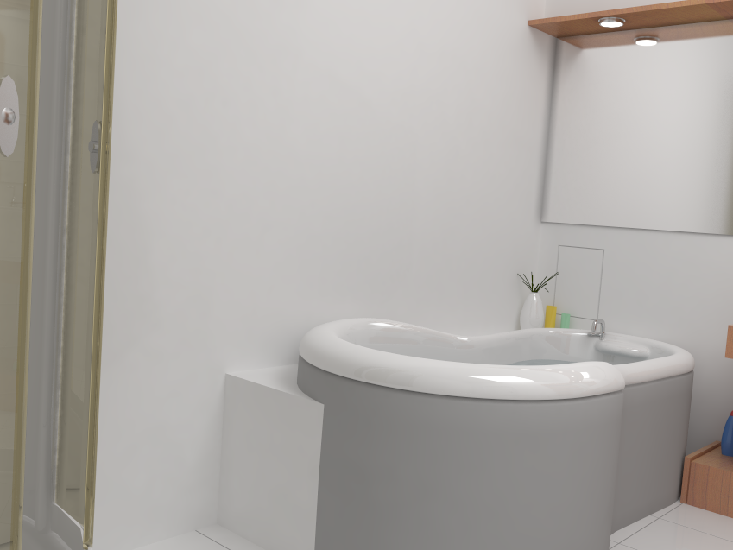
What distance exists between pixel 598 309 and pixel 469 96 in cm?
117

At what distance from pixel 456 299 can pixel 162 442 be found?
145 cm

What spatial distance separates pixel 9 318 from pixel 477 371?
1.16 m

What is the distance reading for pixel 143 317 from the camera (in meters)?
2.20

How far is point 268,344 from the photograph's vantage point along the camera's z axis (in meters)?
2.55

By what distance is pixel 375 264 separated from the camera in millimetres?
2887

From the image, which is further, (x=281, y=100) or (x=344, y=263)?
(x=344, y=263)

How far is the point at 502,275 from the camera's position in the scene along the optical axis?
3.53 meters

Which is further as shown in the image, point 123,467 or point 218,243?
point 218,243

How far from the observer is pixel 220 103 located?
2.31 m

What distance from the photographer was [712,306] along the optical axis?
3.17 meters

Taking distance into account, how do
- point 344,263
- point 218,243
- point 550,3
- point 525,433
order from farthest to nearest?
point 550,3 → point 344,263 → point 218,243 → point 525,433

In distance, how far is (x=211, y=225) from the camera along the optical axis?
7.66ft

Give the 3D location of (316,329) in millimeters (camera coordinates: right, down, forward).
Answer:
(-156, 170, 2405)

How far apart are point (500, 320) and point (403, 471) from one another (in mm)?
1695

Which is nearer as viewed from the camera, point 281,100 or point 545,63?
point 281,100

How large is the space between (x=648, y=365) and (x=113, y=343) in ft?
5.86

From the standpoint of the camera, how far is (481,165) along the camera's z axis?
130 inches

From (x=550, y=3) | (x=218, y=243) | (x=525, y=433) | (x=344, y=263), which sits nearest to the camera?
(x=525, y=433)

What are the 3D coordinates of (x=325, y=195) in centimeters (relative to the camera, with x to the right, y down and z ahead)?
(-14, -28, 266)

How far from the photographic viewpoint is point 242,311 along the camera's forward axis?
245 cm

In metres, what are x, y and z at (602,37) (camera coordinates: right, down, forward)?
(1.09, -1.09, 3.49)

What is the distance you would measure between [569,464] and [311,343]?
80cm
